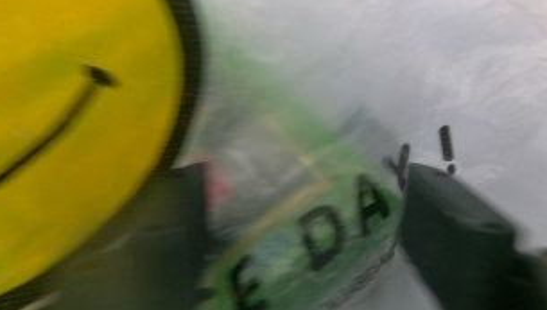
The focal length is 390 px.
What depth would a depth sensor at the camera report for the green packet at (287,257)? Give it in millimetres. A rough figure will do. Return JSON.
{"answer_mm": 101}

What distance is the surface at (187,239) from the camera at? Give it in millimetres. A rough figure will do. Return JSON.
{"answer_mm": 86}

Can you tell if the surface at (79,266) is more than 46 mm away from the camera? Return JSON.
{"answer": true}

